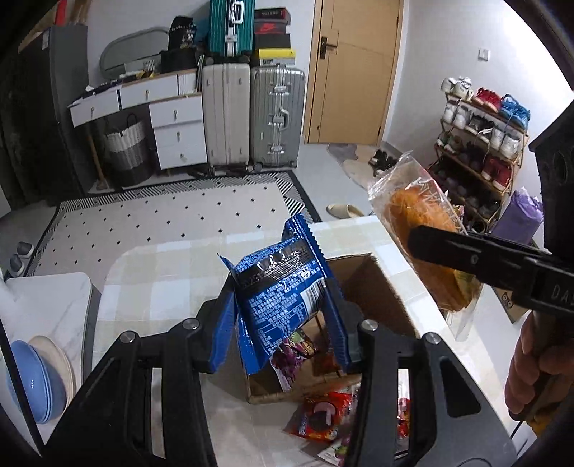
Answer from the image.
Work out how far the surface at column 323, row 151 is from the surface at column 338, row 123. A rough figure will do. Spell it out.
forty-one centimetres

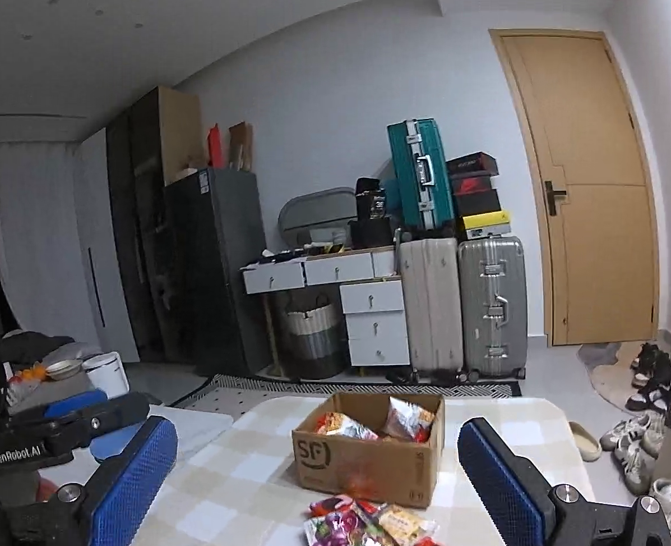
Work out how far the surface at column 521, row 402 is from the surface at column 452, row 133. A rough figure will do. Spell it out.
one hundred eighty-four centimetres

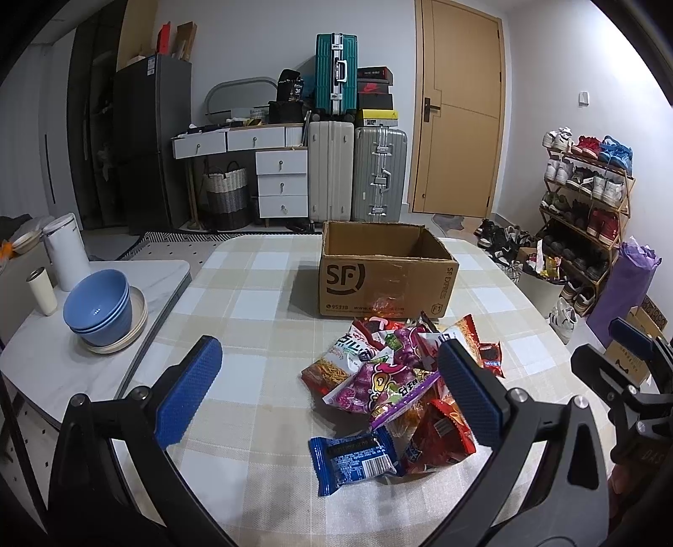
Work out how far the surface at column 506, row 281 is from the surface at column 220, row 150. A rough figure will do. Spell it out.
one hundred sixty-six centimetres

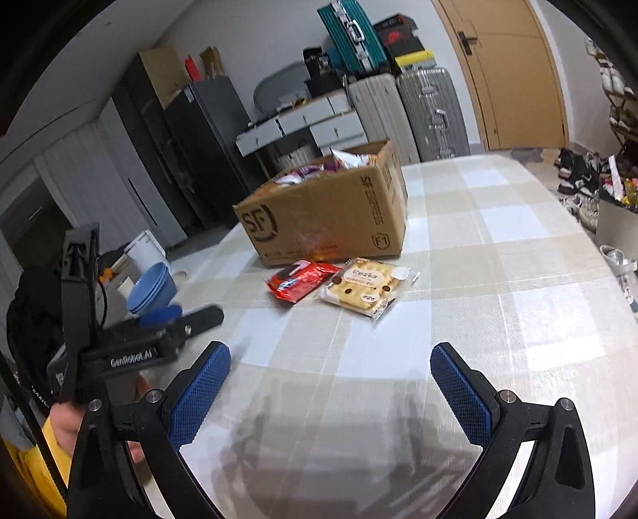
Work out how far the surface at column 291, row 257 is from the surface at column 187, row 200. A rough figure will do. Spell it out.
two hundred fifty-two centimetres

